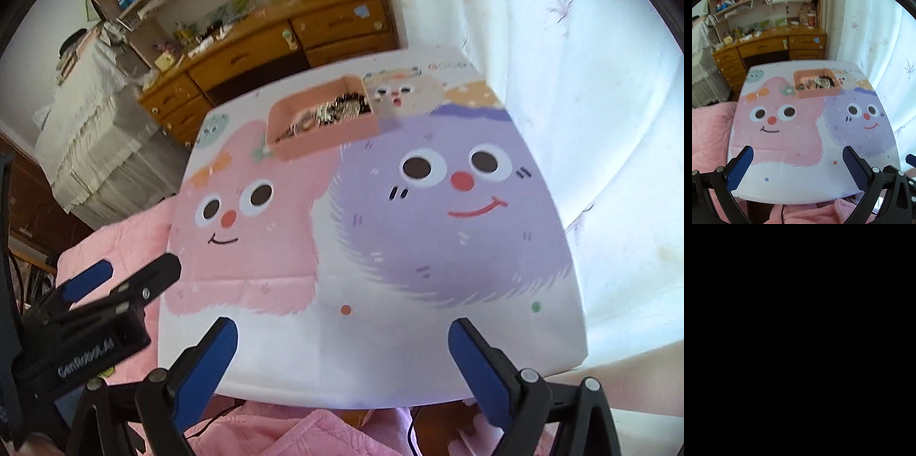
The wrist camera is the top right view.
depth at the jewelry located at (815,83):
43.9 centimeters
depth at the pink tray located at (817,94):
40.4 centimeters
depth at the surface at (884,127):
35.1 centimeters
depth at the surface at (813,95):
40.4 centimeters
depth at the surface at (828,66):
54.3 centimeters
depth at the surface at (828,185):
25.0 centimeters
